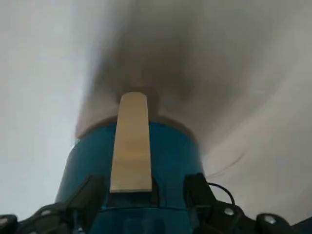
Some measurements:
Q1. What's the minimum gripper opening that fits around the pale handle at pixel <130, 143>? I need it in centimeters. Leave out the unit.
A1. 3.4

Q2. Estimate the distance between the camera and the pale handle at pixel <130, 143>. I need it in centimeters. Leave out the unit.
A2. 17.9

